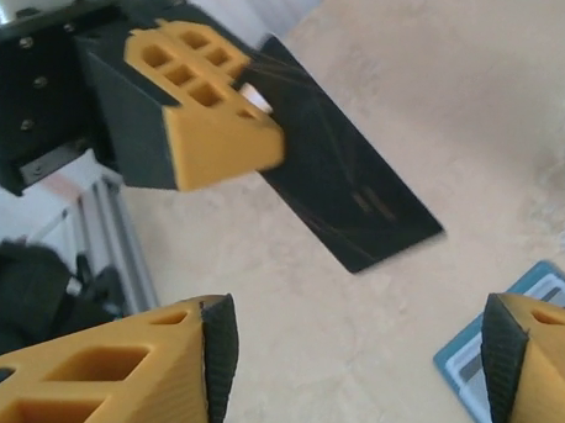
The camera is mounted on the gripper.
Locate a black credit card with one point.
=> <336, 175>
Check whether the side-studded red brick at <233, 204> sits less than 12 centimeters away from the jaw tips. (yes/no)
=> I don't see the side-studded red brick anywhere in the frame.
